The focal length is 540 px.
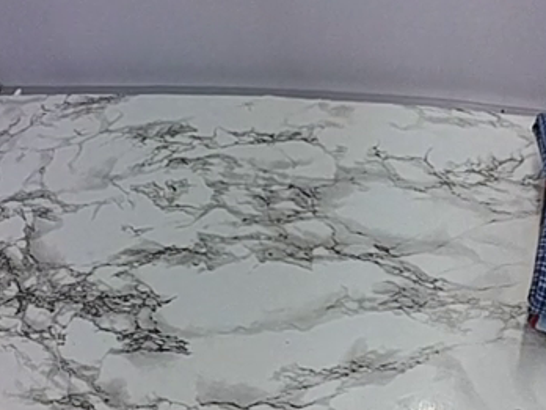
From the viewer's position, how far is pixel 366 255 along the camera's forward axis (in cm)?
44.2

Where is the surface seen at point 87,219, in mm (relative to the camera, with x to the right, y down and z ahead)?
(-196, 15, 547)

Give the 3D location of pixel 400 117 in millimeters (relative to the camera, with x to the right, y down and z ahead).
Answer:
(134, -91, 550)

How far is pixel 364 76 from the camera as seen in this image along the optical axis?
587 millimetres

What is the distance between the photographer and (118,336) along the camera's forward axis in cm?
43.8

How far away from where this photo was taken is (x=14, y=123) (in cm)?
72.2

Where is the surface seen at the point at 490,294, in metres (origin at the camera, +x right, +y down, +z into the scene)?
(0.167, 0.068, 0.390)

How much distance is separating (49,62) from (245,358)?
583 mm

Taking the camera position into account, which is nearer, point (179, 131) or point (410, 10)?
point (410, 10)

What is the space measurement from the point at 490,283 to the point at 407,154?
0.534ft

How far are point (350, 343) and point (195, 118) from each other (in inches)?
13.49

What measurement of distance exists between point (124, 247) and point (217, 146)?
0.150 m

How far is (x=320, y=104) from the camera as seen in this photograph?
1.934 feet

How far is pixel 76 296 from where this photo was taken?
478 mm

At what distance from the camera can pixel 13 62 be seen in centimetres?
78.8

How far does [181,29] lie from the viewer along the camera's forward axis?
0.626 m

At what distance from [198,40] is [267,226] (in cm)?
27.6

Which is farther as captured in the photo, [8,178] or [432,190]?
[8,178]

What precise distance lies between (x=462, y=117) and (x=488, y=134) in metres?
0.037

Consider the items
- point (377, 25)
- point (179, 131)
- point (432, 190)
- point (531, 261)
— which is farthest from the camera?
point (179, 131)

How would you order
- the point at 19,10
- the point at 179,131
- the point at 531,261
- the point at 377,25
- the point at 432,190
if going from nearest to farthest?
the point at 531,261, the point at 432,190, the point at 377,25, the point at 179,131, the point at 19,10

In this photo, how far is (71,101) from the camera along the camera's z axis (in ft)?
2.368

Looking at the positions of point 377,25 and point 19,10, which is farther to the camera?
point 19,10
